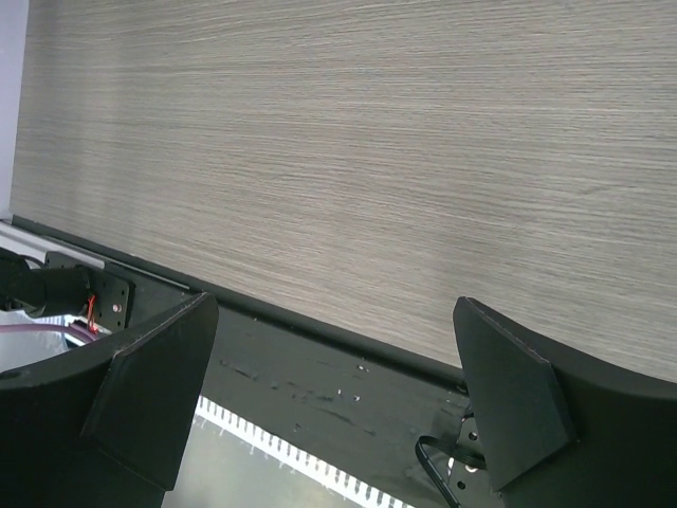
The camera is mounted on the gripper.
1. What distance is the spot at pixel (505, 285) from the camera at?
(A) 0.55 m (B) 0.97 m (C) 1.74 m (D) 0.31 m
D
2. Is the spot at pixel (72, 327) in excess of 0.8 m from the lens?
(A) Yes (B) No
B
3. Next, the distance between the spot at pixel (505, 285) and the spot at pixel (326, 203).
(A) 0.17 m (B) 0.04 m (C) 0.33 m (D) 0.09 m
A
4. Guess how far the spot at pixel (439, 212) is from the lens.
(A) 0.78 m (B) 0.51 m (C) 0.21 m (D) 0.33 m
D
